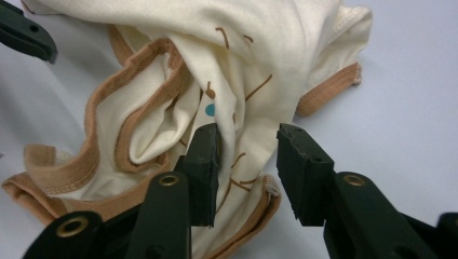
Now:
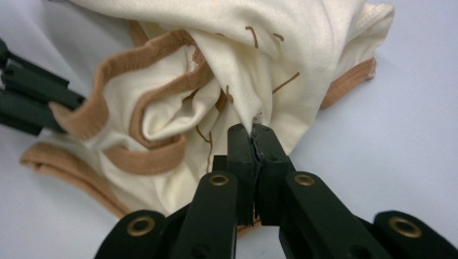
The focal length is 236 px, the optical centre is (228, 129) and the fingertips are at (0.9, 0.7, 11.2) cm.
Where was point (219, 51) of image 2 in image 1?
[195, 51]
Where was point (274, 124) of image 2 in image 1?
[252, 128]
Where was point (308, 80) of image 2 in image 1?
[281, 82]
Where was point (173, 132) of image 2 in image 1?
[158, 151]
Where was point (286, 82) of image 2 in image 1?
[261, 85]
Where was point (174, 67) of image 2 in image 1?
[152, 80]
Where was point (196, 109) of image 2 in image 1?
[178, 121]
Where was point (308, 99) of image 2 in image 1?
[283, 101]
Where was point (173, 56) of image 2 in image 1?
[150, 68]
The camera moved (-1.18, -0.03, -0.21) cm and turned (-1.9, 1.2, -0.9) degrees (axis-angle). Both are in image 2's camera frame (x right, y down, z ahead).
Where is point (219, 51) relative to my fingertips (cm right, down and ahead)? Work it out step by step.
In image 1: (195, 51)
Lens distortion: small
With the camera's turn undone = (195, 51) rotated by (1.9, -1.2, 0.9) degrees = (191, 41)
Parallax in x = 191 - 219 = -28 px
Pixels from centre = 191 - 228 = -37 px
Depth = (focal length * move right - pixels from centre * move ahead) / parallax = (236 * (-1.18) - (-37) * (-0.21)) / (-28) = (-278.48 - 7.77) / (-28) = -286.25 / (-28) = 10.2 cm
Right of the camera = (x - centre x) * depth / focal length = (219 - 228) * 10.2 / 236 = -0.4 cm
Down from the camera = (y - centre y) * depth / focal length = (51 - 129) * 10.2 / 236 = -3.4 cm
Offset = (right, down, depth) - fingertips = (-0.4, -3.4, 10.2) - (0.9, 0.7, 11.2) = (-1.3, -4.1, -1.0) cm
Would the fingertips close on that exact spot? no
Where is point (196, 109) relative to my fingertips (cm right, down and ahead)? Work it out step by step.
In image 1: (178, 121)
Lens distortion: small
With the camera's turn undone = (178, 121) rotated by (1.9, -1.2, 0.9) degrees = (173, 112)
Parallax in x = 173 - 196 = -23 px
Pixels from centre = 173 - 228 = -55 px
Depth = (focal length * move right - pixels from centre * move ahead) / parallax = (236 * (-1.18) - (-55) * (-0.21)) / (-23) = (-278.48 - 11.55) / (-23) = -290.03 / (-23) = 12.6 cm
Right of the camera = (x - centre x) * depth / focal length = (196 - 228) * 12.6 / 236 = -1.7 cm
Down from the camera = (y - centre y) * depth / focal length = (109 - 129) * 12.6 / 236 = -1.1 cm
Offset = (right, down, depth) - fingertips = (-1.7, -1.1, 12.6) - (0.9, 0.7, 11.2) = (-2.6, -1.8, 1.4) cm
Would the fingertips close on that exact spot? no
